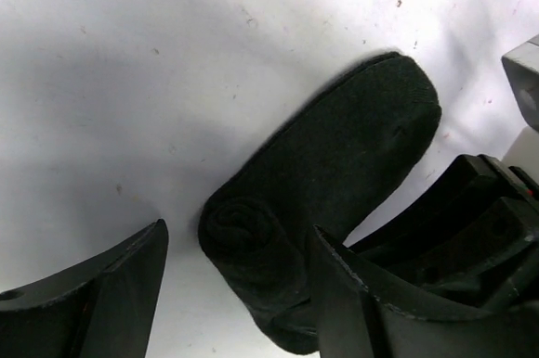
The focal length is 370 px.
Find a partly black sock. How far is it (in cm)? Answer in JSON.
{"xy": [335, 161], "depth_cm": 17.8}
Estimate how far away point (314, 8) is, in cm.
13.9
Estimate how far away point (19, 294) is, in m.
0.075
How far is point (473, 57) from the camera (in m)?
0.204
